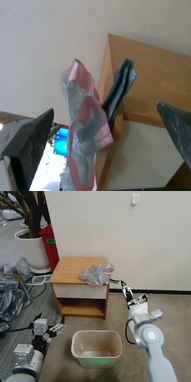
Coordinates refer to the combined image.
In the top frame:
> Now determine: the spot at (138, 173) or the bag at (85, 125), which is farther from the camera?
the spot at (138, 173)
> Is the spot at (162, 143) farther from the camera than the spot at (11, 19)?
no
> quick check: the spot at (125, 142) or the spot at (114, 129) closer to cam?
the spot at (114, 129)
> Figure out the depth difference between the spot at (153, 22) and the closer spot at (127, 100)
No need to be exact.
approx. 24cm
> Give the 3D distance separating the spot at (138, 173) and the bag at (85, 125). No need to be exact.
approx. 17cm
